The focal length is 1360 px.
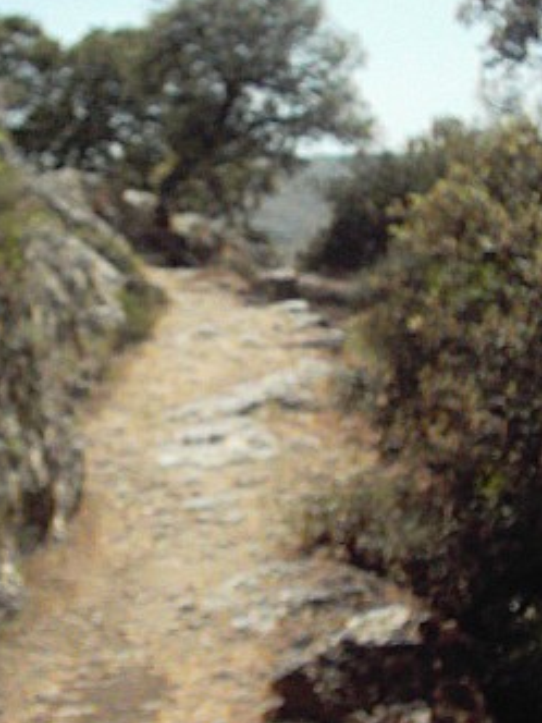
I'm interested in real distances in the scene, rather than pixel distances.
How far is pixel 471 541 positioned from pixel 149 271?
603 inches

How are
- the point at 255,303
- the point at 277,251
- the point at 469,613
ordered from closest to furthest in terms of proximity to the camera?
the point at 469,613, the point at 255,303, the point at 277,251

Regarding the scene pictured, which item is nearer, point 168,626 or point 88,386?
point 168,626

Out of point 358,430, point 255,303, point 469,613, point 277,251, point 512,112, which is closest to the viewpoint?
point 469,613

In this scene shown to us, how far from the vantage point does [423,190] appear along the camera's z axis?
2252 centimetres

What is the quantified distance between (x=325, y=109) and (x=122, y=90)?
24.8 feet

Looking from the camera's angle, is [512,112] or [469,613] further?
[512,112]

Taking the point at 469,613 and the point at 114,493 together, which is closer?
the point at 469,613

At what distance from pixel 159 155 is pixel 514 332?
947 inches

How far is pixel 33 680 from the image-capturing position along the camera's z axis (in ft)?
27.5

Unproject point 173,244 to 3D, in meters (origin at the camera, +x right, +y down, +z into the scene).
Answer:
(-1.92, -2.27, 26.61)

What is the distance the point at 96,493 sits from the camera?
12125mm

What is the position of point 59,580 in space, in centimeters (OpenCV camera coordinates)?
(-158, 164, 1004)

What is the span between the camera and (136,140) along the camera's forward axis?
3244 cm

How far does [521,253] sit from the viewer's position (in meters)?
9.30

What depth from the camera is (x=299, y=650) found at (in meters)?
8.61

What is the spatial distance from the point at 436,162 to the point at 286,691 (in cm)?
1135

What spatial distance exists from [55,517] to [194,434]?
341 cm

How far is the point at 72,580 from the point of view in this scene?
10127mm

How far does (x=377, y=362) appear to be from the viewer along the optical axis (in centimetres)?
1366

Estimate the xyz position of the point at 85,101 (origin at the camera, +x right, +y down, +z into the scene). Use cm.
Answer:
(-450, -630, 3317)

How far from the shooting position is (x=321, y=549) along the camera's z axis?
1048 cm

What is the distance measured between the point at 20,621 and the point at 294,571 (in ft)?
7.04
